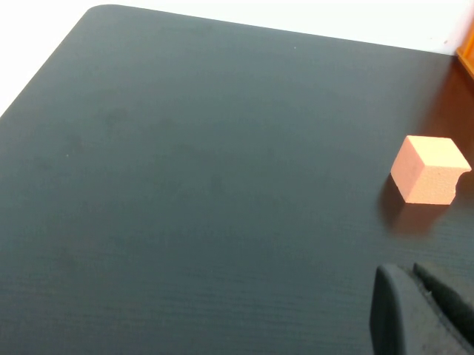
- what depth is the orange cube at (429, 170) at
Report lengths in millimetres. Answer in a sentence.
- Measured from the camera, the orange cube at (429, 170) is 318 mm away.
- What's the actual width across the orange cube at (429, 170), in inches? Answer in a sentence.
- The true width of the orange cube at (429, 170) is 2.0 in.
